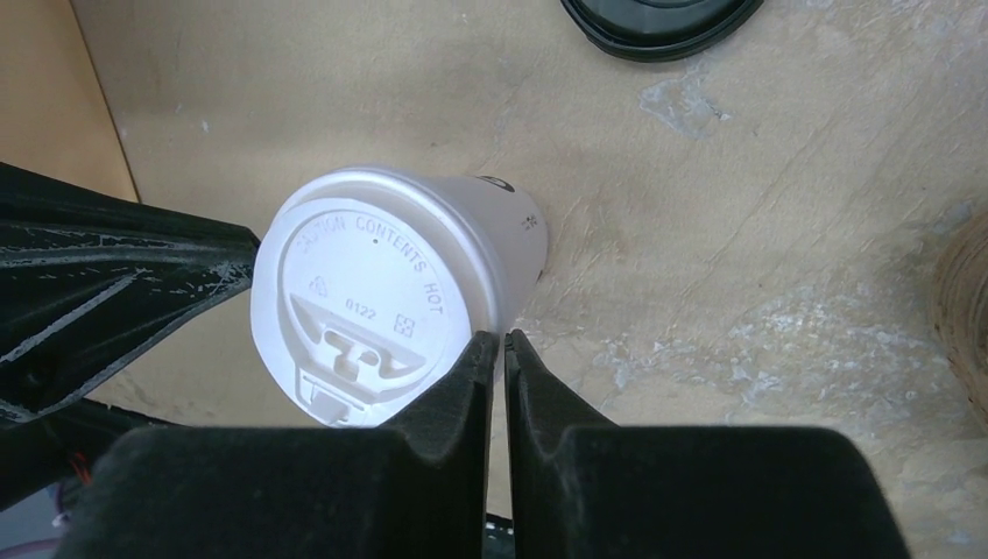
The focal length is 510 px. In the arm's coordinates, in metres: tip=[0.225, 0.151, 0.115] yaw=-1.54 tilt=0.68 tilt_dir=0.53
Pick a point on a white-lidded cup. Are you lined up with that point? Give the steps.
White-lidded cup: pixel (402, 255)
Going straight down, the gripper lands at: (582, 254)
Gap right in the picture ≈ -0.026 m
Gap up in the picture ≈ 0.025 m
Picture right, in the arm's axes = (cos(yaw), sin(yaw)) = (cos(-1.54), sin(-1.54)) = (0.031, -1.000)
Picture up, in the arm's axes = (-sin(yaw), cos(yaw)) = (1.000, 0.031)
Move = gap right × picture right + gap up × picture up = -0.026 × (0.031, -1.000) + 0.025 × (1.000, 0.031) = (0.024, 0.027) m
New position = tip + move = (0.225, 0.151) + (0.024, 0.027) = (0.249, 0.178) m
Length of the move = √(0.024² + 0.027²) = 0.036 m
Lined up (within 0.02 m)? 0.036 ≥ 0.02, so no
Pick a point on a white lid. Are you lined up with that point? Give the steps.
White lid: pixel (361, 328)
Going straight down, the gripper lands at: (582, 254)
Gap right in the picture ≈ -0.043 m
Gap up in the picture ≈ 0.000 m
Picture right, in the arm's axes = (cos(yaw), sin(yaw)) = (cos(-1.54), sin(-1.54)) = (0.031, -1.000)
Picture up, in the arm's axes = (-sin(yaw), cos(yaw)) = (1.000, 0.031)
Move = gap right × picture right + gap up × picture up = -0.043 × (0.031, -1.000) + 0.000 × (1.000, 0.031) = (-0.001, 0.043) m
New position = tip + move = (0.225, 0.151) + (-0.001, 0.043) = (0.224, 0.194) m
Length of the move = √((-0.001)² + 0.043²) = 0.043 m
Lined up (within 0.02 m)? 0.043 ≥ 0.02, so no
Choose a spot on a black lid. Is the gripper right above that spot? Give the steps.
Black lid: pixel (643, 29)
Going straight down, the gripper lands at: (582, 254)
Gap right in the picture ≈ 0.025 m
Gap up in the picture ≈ 0.095 m
Picture right, in the arm's axes = (cos(yaw), sin(yaw)) = (cos(-1.54), sin(-1.54)) = (0.031, -1.000)
Picture up, in the arm's axes = (-sin(yaw), cos(yaw)) = (1.000, 0.031)
Move = gap right × picture right + gap up × picture up = 0.025 × (0.031, -1.000) + 0.095 × (1.000, 0.031) = (0.096, -0.022) m
New position = tip + move = (0.225, 0.151) + (0.096, -0.022) = (0.321, 0.129) m
Length of the move = √(0.096² + (-0.022)²) = 0.098 m
Lined up (within 0.02 m)? 0.098 ≥ 0.02, so no
